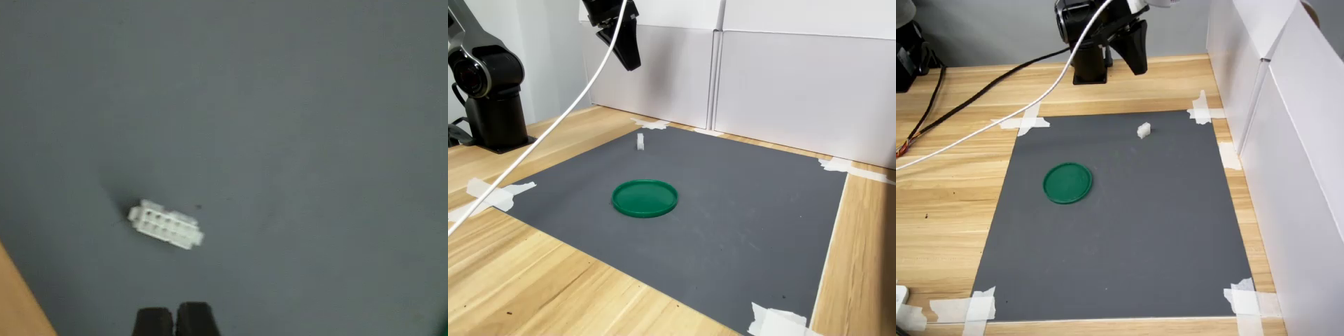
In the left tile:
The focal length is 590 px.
**the depth at the white terminal near (x=166, y=224) (cm)?**
24.0 cm

**For my lab report, what is the width of the white terminal near (x=166, y=224) (cm)?**
1.3 cm

